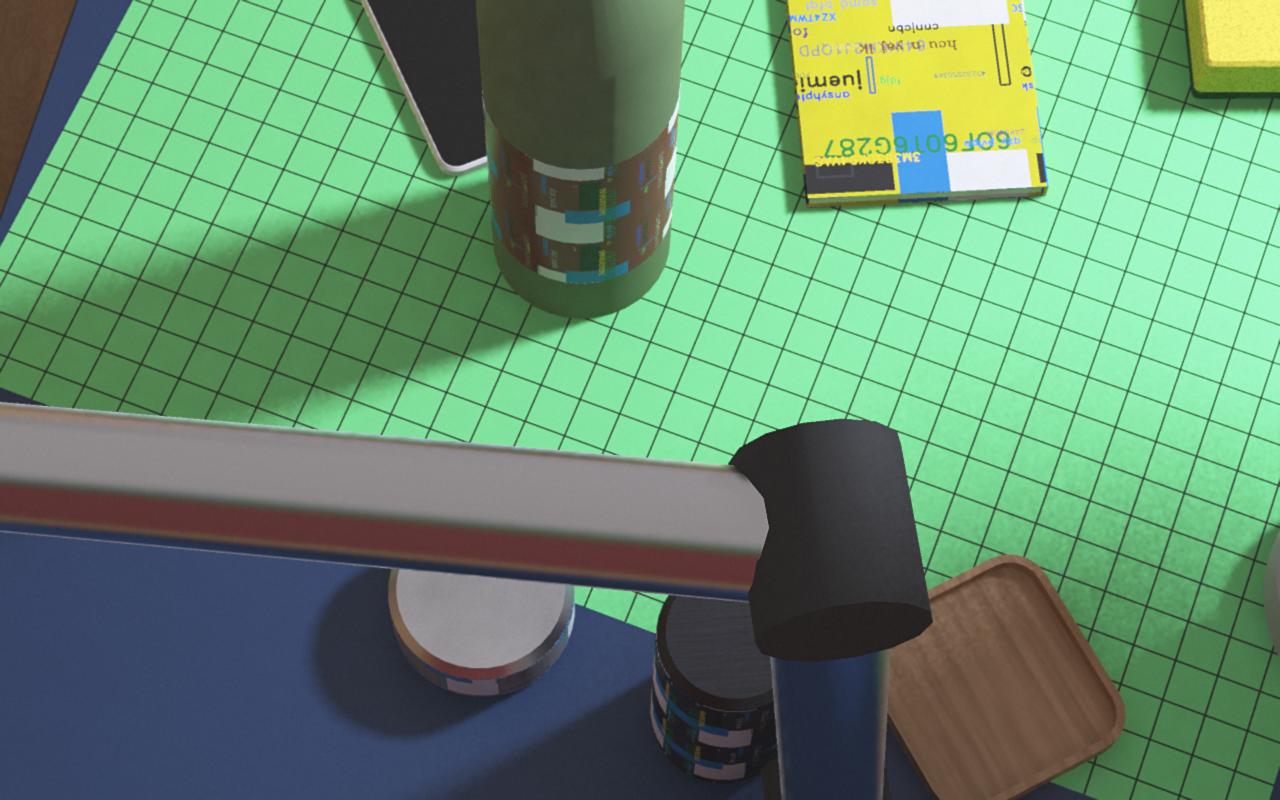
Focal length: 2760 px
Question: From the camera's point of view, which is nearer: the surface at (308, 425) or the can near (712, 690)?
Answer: The can near (712, 690)

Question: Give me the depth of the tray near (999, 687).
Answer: About 1.27 m

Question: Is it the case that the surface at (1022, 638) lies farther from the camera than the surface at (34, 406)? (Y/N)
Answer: Y

